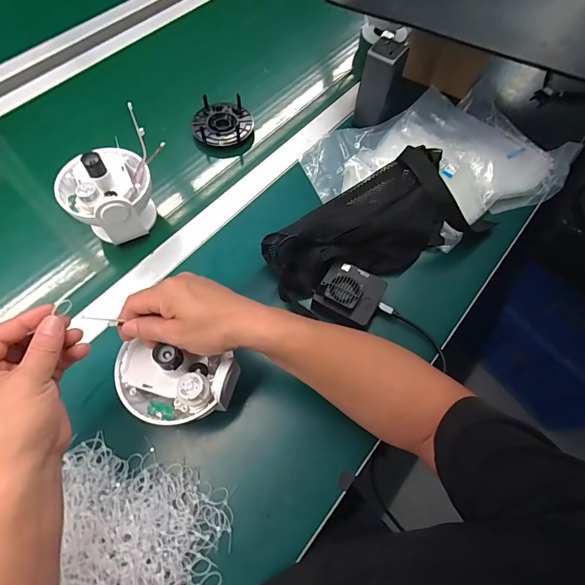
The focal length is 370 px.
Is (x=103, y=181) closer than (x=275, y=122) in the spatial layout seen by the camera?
Yes

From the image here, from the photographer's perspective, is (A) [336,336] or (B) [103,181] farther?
(B) [103,181]

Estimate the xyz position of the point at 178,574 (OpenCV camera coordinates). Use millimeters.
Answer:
(-111, 275, 359)

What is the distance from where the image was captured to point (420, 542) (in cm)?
26.7

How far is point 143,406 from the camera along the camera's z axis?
14.94 inches

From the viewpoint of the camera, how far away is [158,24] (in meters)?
0.75

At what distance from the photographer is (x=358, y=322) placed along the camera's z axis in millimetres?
452

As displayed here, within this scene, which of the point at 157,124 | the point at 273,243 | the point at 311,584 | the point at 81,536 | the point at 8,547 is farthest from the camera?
the point at 157,124

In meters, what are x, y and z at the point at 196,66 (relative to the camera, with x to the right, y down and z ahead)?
(-0.185, -0.438, 0.712)

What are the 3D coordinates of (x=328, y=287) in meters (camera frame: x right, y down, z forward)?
(0.045, -0.006, 0.459)

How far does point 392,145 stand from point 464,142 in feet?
0.39

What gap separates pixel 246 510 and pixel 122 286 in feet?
1.06

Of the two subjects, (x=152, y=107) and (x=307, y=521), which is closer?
(x=307, y=521)

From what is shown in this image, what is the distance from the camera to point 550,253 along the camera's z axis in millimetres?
711

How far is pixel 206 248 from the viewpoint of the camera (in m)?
0.53

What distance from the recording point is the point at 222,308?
322mm

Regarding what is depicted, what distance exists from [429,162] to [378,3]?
0.923 feet

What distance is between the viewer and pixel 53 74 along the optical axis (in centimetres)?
68.7

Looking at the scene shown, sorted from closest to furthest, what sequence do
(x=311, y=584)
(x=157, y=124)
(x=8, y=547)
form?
(x=8, y=547)
(x=311, y=584)
(x=157, y=124)

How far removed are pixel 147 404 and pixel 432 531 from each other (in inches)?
11.12

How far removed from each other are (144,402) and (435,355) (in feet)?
1.14

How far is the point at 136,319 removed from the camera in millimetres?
344

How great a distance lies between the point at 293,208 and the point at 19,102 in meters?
0.54
